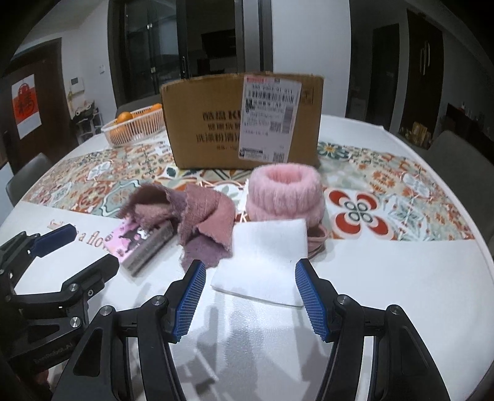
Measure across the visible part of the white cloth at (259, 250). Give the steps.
Actual size ≈ 7.2 cm
Edge pixels: (255, 300), (263, 221)
Size in the image = √((263 - 255)² + (300 - 221)²) = 79 px
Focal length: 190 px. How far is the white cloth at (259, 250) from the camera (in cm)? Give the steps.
Depth = focal length · actual size / size in the image = 190 · 7.2 / 79 = 17.3 cm
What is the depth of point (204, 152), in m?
0.284
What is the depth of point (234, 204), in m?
0.225
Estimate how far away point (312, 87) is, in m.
0.195
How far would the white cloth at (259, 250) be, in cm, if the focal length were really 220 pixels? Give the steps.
Depth = focal length · actual size / size in the image = 220 · 7.2 / 79 = 20.1 cm
